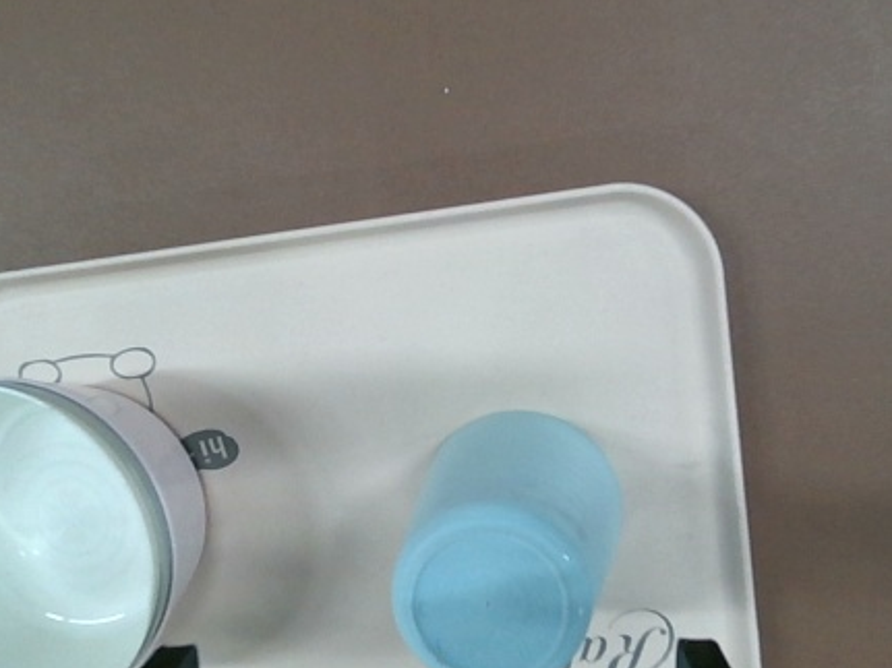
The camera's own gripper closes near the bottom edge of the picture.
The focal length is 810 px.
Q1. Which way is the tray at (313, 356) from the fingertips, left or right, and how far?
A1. left: 58 millimeters

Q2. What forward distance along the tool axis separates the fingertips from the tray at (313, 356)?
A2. around 144 millimeters

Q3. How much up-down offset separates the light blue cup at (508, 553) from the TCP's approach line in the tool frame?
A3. up: 4 millimeters

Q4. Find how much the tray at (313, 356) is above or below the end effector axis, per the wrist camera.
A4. up: 49 millimeters

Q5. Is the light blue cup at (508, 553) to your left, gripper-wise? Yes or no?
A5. no

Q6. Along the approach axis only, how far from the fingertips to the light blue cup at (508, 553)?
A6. around 53 millimeters

